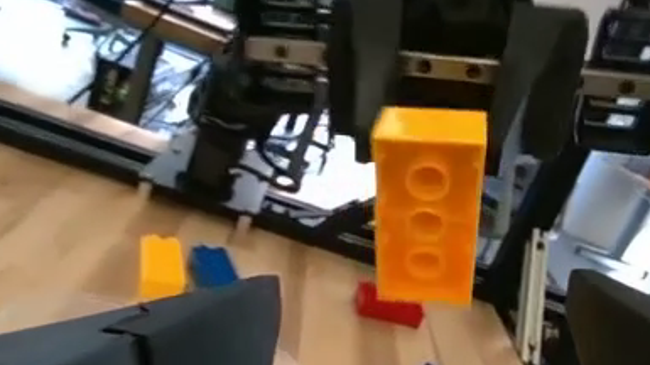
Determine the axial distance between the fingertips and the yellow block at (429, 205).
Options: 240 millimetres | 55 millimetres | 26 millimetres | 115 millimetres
55 millimetres
